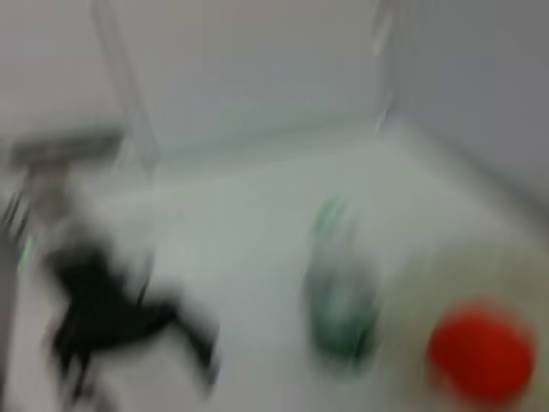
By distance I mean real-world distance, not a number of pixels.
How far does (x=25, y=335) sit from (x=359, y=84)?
613 mm

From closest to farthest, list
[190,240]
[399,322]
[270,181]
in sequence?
[399,322]
[190,240]
[270,181]

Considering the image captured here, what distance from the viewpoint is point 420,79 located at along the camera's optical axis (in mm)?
760

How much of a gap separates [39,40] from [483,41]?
0.554 metres

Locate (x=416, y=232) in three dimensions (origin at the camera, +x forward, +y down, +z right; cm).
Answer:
(66.3, 3.2, 17.3)

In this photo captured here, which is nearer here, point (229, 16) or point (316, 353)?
point (316, 353)

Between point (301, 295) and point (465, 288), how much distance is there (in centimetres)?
17.4

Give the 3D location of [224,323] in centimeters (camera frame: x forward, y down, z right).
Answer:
(55.6, 12.4, -6.0)

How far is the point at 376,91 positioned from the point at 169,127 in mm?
352

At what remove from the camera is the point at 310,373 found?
487 millimetres

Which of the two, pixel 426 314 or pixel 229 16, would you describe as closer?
pixel 426 314

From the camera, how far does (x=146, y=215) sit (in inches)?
29.95

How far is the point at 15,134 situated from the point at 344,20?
0.507m

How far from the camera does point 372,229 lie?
679 mm

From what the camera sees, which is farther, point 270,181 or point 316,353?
point 270,181

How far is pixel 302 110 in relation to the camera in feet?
2.818

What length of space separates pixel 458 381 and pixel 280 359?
167 mm

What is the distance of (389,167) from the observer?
0.820 m

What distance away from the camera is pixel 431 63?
724 mm

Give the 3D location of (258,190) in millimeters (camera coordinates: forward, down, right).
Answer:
(796, -26, -33)

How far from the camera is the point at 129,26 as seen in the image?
702 millimetres

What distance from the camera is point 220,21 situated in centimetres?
74.0

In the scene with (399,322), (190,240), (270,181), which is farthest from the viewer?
(270,181)
